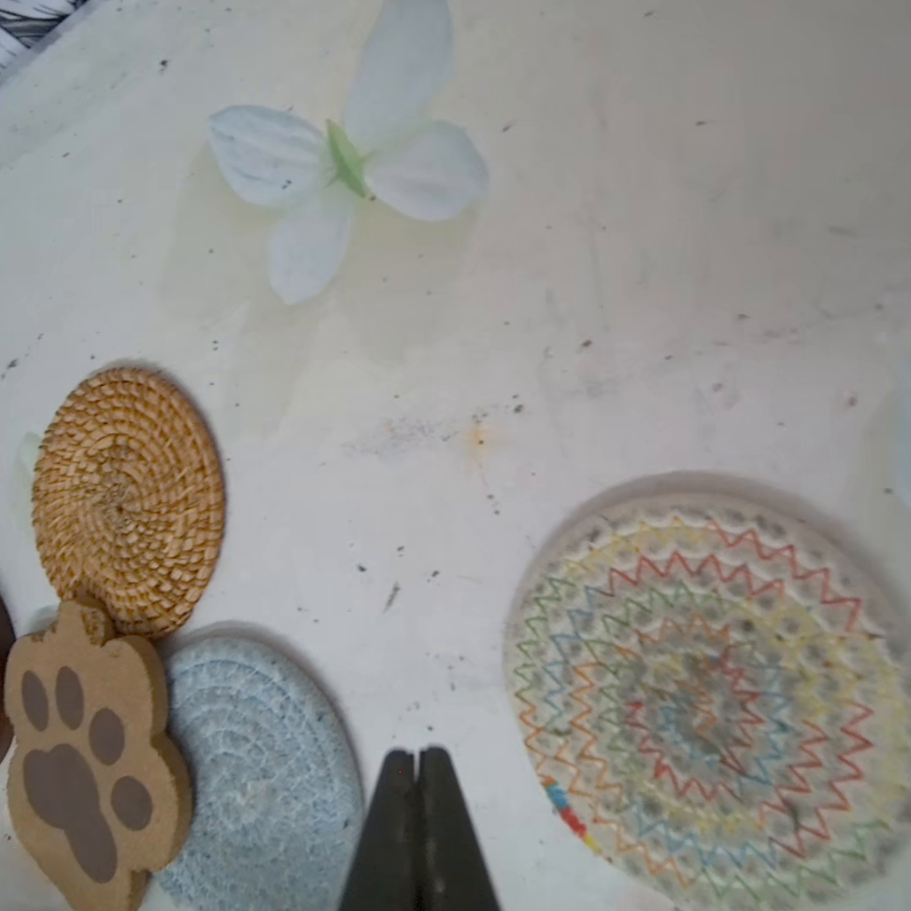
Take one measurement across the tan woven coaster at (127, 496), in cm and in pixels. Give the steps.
Actual size ≈ 9.9 cm
Edges: (111, 615), (149, 372)
Apparent size = √((149 - 111)² + (615 - 372)²) = 246 px
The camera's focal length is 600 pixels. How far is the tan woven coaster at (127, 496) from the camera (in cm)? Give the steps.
Depth = focal length × actual size / apparent size = 600 × 9.9 / 246 = 24.1 cm
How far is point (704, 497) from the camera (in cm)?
16.6
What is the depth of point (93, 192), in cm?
26.8
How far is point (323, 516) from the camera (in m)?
0.219
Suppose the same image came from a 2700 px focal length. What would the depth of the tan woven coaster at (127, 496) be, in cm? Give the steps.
Depth = focal length × actual size / apparent size = 2700 × 9.9 / 246 = 108.7 cm
